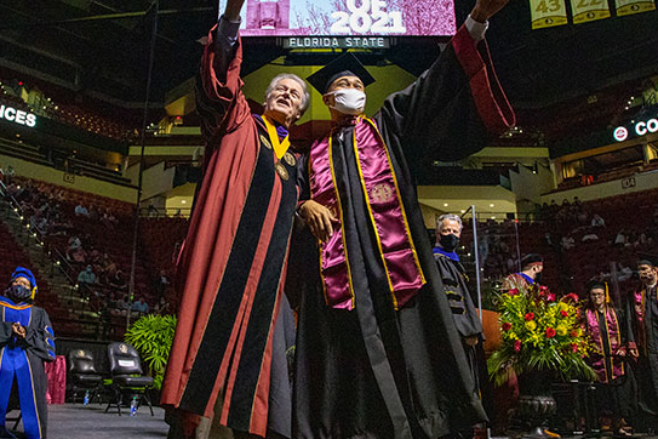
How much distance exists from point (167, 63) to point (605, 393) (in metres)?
22.9

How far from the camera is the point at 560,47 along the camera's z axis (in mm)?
22546

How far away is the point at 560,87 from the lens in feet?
82.2

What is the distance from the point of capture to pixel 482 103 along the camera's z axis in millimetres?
2144

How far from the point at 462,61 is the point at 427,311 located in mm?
995

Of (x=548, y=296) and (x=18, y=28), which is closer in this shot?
(x=548, y=296)

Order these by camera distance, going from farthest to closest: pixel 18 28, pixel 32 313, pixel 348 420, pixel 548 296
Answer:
pixel 18 28, pixel 548 296, pixel 32 313, pixel 348 420

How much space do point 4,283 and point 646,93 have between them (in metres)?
24.2

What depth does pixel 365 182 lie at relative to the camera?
221cm

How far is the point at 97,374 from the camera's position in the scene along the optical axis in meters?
8.63

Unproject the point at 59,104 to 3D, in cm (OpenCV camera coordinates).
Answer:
(-1179, -500, 2343)

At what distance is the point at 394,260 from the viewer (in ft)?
6.75

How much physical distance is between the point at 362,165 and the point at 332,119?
1.24 ft

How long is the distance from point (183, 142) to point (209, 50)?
895 inches

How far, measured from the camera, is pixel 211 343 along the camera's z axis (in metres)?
1.99

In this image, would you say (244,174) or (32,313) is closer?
(244,174)

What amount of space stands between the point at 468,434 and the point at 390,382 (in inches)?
75.9

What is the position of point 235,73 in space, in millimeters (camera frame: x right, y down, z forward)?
(-392, -610, 2259)

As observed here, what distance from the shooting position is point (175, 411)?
2.04m

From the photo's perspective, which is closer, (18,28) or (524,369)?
(524,369)

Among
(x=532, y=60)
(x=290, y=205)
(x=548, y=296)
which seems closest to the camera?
(x=290, y=205)

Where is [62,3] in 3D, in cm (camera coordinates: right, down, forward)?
(-954, -772, 1922)

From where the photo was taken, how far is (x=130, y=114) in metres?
25.7
